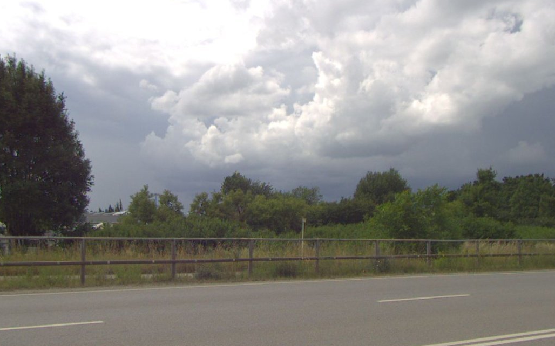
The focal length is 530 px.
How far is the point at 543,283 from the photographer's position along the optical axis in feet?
49.1

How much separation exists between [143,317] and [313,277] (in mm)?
7578

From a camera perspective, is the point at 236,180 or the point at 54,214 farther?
the point at 236,180

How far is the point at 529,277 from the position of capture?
16.6m

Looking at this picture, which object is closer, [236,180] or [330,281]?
[330,281]

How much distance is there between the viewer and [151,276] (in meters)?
13.9

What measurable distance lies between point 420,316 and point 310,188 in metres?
66.4

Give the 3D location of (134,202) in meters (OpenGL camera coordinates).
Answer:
(-11.04, -2.17, -39.84)

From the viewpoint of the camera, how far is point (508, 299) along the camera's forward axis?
11.6 m

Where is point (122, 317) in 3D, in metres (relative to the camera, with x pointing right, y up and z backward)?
(-2.41, -2.17, -7.93)

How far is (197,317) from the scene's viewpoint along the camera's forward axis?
8.21 meters

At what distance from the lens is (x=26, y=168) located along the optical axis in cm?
3283

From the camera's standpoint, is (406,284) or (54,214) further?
(54,214)

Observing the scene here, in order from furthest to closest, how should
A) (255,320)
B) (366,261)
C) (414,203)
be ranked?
(414,203)
(366,261)
(255,320)

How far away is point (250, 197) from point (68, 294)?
4283cm

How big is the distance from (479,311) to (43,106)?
102ft

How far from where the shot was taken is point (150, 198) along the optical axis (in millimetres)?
39201

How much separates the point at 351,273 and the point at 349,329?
8.60 metres

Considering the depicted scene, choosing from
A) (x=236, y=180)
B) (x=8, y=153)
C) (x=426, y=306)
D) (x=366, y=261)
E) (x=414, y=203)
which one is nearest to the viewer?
(x=426, y=306)

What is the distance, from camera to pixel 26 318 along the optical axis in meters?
7.53

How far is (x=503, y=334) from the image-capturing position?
7.75m

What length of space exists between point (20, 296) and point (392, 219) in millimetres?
19885

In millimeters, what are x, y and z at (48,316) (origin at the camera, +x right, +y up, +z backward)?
(-3609, -2166, -7850)
